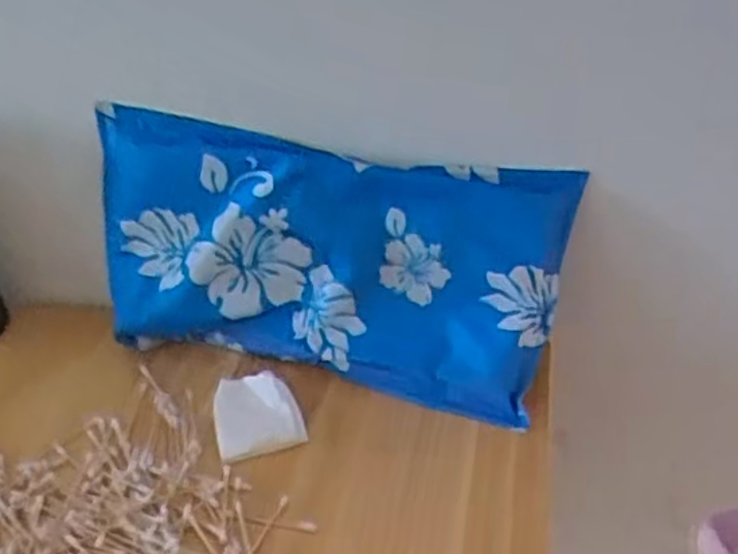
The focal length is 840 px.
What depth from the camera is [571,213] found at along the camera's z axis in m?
0.62

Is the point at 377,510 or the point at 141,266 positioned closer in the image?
the point at 377,510

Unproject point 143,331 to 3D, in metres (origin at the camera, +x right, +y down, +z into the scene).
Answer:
(-0.186, 0.046, 0.720)

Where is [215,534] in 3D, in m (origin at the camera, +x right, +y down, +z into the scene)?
(-0.103, 0.176, 0.579)

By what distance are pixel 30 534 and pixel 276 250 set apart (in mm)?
262

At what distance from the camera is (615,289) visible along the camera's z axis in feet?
2.29

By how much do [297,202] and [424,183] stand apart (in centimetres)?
9.9

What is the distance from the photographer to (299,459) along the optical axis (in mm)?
625

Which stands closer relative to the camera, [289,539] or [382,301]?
[289,539]

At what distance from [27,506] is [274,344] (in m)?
0.21

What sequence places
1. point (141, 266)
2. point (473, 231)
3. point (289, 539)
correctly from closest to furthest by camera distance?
point (289, 539), point (473, 231), point (141, 266)

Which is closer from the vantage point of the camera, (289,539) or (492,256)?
(289,539)

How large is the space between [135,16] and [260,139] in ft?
0.39

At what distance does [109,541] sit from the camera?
57.1cm

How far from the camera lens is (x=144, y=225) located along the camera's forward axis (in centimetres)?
69.5

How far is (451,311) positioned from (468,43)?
22.6 centimetres

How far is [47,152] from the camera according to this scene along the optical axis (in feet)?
2.47

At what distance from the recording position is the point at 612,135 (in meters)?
0.56

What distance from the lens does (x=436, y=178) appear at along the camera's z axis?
626mm

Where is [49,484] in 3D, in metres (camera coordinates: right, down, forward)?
(-0.228, 0.150, 0.623)

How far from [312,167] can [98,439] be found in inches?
10.30

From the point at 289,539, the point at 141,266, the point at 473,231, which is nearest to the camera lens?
the point at 289,539

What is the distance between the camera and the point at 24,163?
763mm
